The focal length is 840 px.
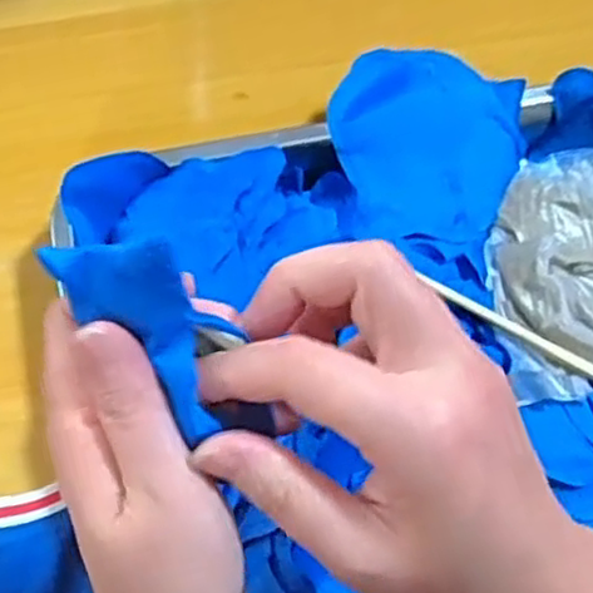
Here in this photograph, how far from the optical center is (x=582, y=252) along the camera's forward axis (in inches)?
18.60

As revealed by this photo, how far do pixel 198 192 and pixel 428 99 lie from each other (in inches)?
5.74

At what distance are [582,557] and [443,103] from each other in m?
0.304

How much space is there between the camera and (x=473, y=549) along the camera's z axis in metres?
0.225

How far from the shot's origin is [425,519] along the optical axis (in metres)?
0.223

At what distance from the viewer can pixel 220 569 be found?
23.4 centimetres

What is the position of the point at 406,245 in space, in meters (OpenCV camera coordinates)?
(0.056, -0.026, 0.451)

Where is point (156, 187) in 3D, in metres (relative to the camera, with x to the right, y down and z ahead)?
(-0.075, -0.057, 0.442)

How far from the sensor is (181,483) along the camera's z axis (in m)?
0.229

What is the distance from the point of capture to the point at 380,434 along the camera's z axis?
0.720 ft

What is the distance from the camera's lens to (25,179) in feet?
1.627

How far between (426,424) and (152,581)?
0.087 m

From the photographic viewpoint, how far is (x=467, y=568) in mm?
226

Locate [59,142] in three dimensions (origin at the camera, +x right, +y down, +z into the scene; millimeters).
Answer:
(-147, -95, 511)

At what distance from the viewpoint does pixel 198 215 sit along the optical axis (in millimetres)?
424

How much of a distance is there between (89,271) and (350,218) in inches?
9.74

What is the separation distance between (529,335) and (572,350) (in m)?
0.023
